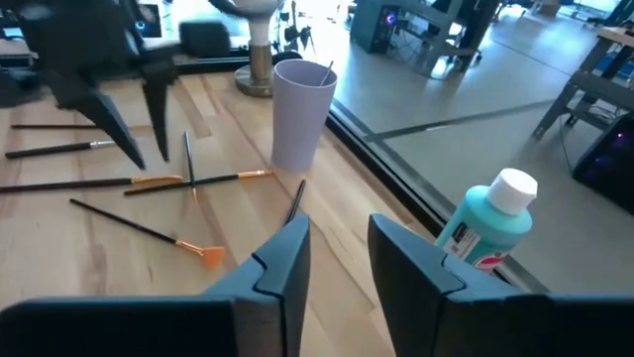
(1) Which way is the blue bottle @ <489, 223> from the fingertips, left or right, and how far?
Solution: 11.5 centimetres to the right
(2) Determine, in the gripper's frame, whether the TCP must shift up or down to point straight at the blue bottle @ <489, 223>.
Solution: Down
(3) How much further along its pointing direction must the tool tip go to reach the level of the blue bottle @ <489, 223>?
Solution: Around 10.7 centimetres
